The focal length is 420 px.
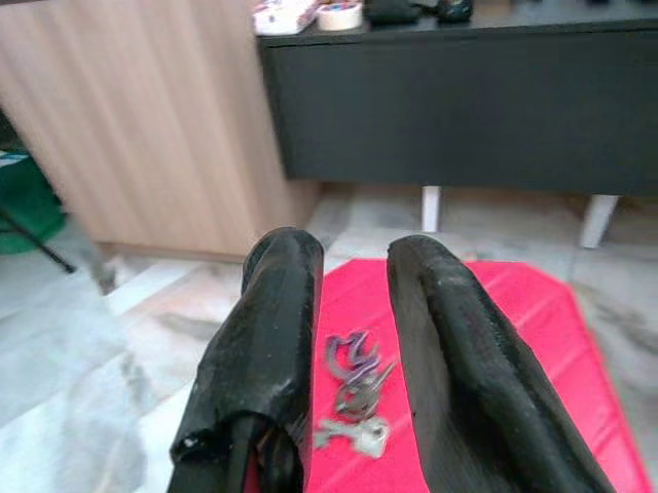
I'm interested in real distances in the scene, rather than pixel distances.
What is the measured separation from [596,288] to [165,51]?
101.6 cm

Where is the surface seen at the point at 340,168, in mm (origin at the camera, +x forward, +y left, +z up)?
(982, -32, 164)

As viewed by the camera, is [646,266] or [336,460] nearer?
[336,460]

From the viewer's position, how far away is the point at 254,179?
0.897 meters

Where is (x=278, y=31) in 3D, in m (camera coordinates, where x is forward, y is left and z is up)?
(0.832, 0.098, 0.415)

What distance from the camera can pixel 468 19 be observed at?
0.793 meters

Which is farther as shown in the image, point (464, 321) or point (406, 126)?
point (406, 126)

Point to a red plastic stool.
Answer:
(535, 338)

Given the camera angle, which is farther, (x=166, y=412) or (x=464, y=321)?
(x=166, y=412)

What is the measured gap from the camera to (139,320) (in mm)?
1014

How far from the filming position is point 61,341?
99.5 centimetres

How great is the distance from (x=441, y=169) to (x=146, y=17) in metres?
0.639

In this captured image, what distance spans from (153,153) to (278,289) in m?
0.924

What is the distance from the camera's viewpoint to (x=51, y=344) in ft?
3.248

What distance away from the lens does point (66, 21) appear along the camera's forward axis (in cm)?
75.6

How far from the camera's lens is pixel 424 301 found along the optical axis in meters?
0.071

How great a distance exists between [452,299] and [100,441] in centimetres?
94.1

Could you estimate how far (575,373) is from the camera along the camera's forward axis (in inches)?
13.19
